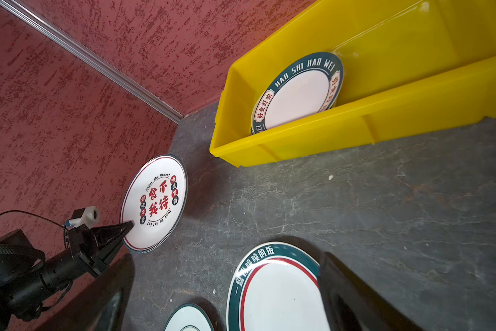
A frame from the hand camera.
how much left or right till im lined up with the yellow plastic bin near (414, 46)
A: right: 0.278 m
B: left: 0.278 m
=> A
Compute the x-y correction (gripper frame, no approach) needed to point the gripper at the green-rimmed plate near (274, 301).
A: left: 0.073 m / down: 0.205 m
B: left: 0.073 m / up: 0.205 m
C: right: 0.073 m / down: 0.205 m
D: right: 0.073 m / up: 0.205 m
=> C
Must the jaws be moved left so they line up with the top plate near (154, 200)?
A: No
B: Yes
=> B
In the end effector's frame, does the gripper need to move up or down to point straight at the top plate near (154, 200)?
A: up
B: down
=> B
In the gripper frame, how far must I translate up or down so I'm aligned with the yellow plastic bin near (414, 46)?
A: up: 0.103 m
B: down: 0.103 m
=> A
